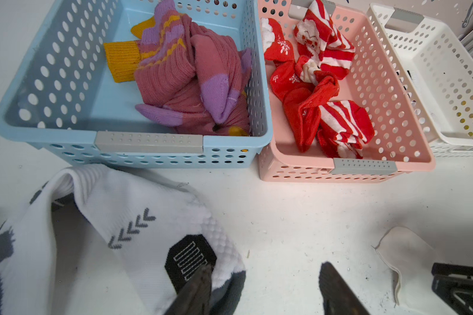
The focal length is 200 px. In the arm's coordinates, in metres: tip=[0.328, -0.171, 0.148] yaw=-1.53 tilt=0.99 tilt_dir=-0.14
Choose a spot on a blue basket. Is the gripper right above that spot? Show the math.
Blue basket: pixel (65, 109)
Spot straight below the gripper: (232, 273)
Offset right in the picture ≈ -0.182 m
Offset up in the picture ≈ 0.138 m
Picture right, in the arm's axes = (cos(yaw), sin(yaw)) = (cos(-1.53), sin(-1.53)) = (0.041, -0.999)
Picture up, in the arm's axes = (-sin(yaw), cos(yaw)) = (0.999, 0.041)
Move = offset right · picture right + offset up · picture up = -0.182 · (0.041, -0.999) + 0.138 · (0.999, 0.041) = (0.130, 0.187) m
Target = tip + move = (0.328, -0.171) + (0.130, 0.187) = (0.458, 0.016) m
Length of the move = √(0.130² + 0.187²) = 0.228 m
Lined up (within 0.02 m)? 0.228 ≥ 0.02, so no
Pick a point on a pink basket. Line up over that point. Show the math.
Pink basket: pixel (398, 152)
Spot straight below the gripper: (232, 273)
Offset right in the picture ≈ 0.221 m
Offset up in the picture ≈ 0.142 m
Picture right, in the arm's axes = (cos(yaw), sin(yaw)) = (cos(-1.53), sin(-1.53)) = (0.041, -0.999)
Picture up, in the arm's axes = (-sin(yaw), cos(yaw)) = (0.999, 0.041)
Move = offset right · picture right + offset up · picture up = 0.221 · (0.041, -0.999) + 0.142 · (0.999, 0.041) = (0.151, -0.215) m
Target = tip + move = (0.328, -0.171) + (0.151, -0.215) = (0.479, -0.386) m
Length of the move = √(0.151² + (-0.215)²) = 0.263 m
Already lined up (within 0.02 m)? 0.263 ≥ 0.02, so no
